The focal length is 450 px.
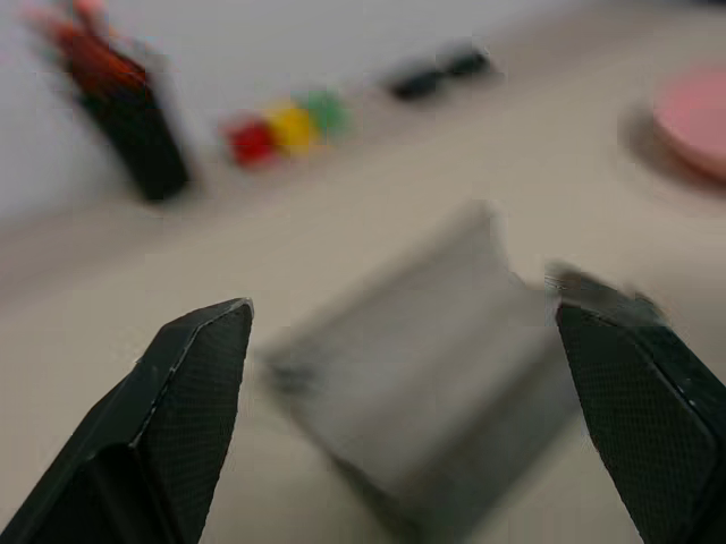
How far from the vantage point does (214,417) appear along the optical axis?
79mm

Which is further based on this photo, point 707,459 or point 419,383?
point 419,383

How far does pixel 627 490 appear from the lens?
7.6 cm

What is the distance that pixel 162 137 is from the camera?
41.7cm

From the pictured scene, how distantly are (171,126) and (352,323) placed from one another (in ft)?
0.965

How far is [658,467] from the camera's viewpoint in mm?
67

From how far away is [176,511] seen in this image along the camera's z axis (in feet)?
0.210

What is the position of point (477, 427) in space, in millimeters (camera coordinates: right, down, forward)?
(50, 69, 199)

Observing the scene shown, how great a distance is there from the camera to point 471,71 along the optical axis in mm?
548

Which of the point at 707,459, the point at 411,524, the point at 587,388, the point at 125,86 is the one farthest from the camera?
the point at 125,86

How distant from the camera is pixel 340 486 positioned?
192 mm

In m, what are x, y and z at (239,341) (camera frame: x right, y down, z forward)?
(-0.026, 0.014, 0.095)

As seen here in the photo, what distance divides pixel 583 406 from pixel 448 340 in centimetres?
14.8

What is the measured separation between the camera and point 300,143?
49.4 centimetres

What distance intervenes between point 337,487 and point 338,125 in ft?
1.360

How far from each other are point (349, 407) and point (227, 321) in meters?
0.146

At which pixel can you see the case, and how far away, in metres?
[430,373], 0.227 metres

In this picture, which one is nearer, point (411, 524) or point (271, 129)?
point (411, 524)
